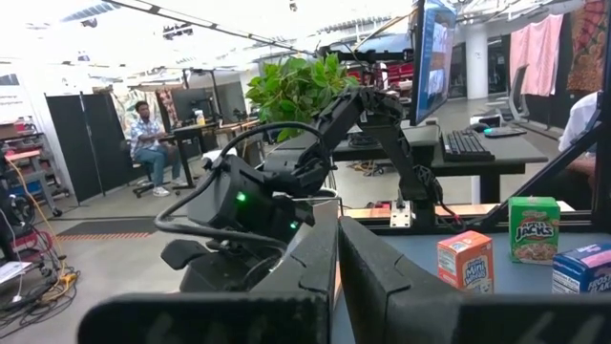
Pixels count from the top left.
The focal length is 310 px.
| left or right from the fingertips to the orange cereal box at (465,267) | Right |
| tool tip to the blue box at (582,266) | 17 inches |
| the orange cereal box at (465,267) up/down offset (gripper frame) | Down: 9 inches |
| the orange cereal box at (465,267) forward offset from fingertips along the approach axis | 11 inches |
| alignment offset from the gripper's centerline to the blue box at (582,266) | Right: 13 inches / down: 7 inches |
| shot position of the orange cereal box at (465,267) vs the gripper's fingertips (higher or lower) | Lower |
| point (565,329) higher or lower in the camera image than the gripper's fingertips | Lower |
